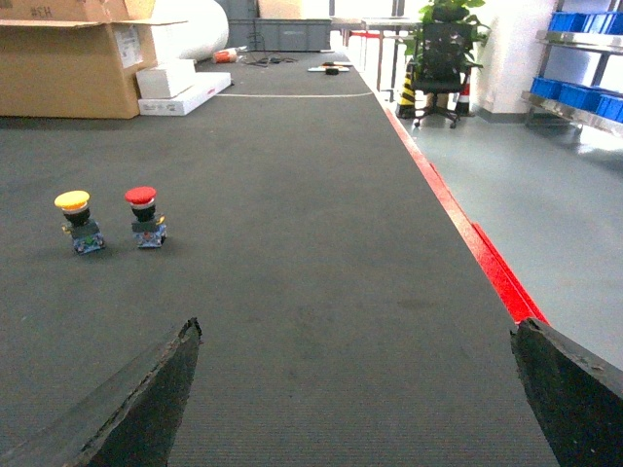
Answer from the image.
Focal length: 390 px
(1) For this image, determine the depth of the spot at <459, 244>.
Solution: 55.2 cm.
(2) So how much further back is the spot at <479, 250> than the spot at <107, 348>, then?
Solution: 16.4 cm.
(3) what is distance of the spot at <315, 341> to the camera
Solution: 38.8 cm.
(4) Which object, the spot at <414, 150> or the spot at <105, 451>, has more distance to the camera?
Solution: The spot at <414, 150>.
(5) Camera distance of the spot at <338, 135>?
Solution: 100.9 cm.
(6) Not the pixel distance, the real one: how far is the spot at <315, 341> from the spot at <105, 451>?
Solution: 33.3 cm.
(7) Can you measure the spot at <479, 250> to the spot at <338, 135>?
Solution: 57.5 cm.
